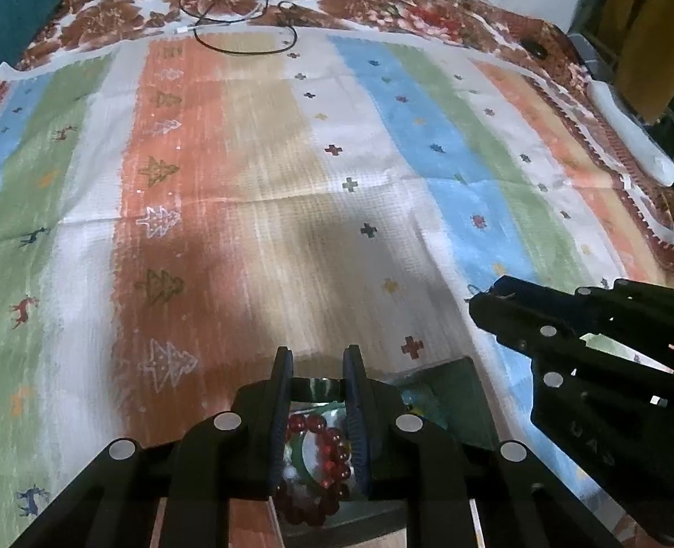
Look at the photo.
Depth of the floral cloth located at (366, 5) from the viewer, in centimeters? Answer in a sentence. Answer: Looking through the camera, the floral cloth located at (366, 5) is about 63 cm away.
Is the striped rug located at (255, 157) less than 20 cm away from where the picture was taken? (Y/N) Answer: N
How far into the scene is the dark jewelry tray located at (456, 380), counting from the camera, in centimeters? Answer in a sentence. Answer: The dark jewelry tray located at (456, 380) is at a depth of 22 cm.
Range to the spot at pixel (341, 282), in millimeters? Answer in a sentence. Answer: In this image, the depth of the spot at pixel (341, 282) is roughly 289 mm.
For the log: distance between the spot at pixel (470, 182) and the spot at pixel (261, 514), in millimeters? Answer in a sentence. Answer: The Euclidean distance from the spot at pixel (470, 182) to the spot at pixel (261, 514) measures 400 mm.
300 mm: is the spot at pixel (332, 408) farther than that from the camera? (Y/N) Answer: N
